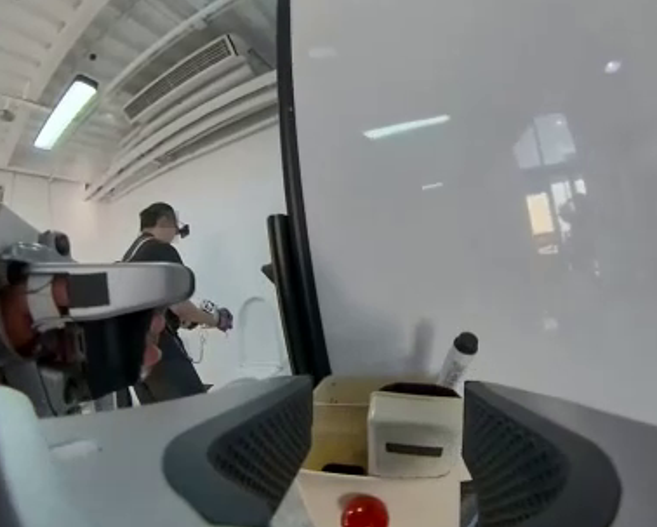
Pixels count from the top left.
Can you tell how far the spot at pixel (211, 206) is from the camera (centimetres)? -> Around 269.8 centimetres.
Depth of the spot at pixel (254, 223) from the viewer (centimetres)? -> Somewhere near 246.8 centimetres.
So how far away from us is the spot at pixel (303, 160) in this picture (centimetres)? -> I'd say 25.7 centimetres.
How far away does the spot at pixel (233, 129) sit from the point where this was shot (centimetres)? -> 256.9 centimetres from the camera.
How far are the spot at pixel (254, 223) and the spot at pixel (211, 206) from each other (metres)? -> About 0.629 metres apart.
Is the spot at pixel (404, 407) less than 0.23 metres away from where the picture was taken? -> Yep
